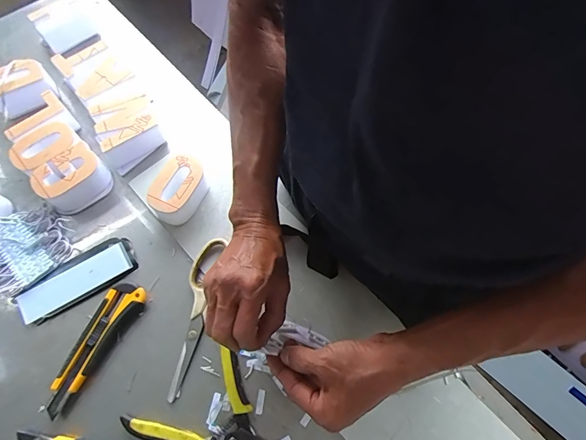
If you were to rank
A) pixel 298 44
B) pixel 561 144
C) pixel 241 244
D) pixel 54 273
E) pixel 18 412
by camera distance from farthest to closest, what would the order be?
pixel 54 273
pixel 18 412
pixel 241 244
pixel 298 44
pixel 561 144

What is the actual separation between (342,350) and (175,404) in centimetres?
21.8

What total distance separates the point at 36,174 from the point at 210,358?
32.9 centimetres

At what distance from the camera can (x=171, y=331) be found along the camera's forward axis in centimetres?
45.9

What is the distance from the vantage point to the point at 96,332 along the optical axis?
1.431 feet

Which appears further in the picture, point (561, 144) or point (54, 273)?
point (54, 273)

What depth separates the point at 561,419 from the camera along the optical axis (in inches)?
43.27

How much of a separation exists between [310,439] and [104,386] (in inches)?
9.48

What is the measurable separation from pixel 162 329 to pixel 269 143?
10.35 inches

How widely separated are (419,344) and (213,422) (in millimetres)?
247

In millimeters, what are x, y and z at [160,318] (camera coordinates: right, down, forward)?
(-164, 122, 465)

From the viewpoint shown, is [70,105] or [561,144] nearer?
[561,144]

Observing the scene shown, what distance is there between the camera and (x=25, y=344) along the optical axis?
44.7 cm

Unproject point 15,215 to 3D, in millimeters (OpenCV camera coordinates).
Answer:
(-372, -7, 502)

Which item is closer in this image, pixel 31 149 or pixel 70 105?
pixel 31 149

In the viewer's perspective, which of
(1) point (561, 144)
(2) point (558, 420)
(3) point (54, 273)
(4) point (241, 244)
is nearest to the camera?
(1) point (561, 144)

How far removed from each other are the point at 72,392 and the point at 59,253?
0.561 ft

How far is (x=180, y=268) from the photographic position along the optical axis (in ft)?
1.601

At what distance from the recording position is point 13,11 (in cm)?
66.4

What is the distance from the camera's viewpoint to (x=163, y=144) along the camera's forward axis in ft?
1.827

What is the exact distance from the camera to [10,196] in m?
0.515

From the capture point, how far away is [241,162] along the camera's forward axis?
393 millimetres

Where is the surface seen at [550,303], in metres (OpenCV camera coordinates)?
(0.202, 0.065, 0.292)
